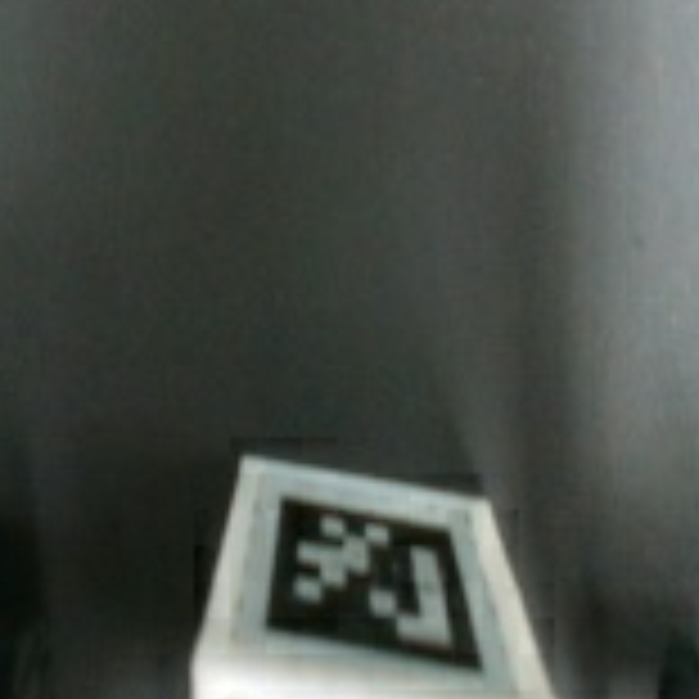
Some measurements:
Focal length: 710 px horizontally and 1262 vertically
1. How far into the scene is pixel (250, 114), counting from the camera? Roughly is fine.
0.08 m
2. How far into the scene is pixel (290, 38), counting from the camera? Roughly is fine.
0.08 m
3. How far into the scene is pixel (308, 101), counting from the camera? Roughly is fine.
0.08 m
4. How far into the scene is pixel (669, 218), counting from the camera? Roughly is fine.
0.08 m
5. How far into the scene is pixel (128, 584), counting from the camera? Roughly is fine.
0.08 m
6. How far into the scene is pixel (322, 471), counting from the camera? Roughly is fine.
0.08 m
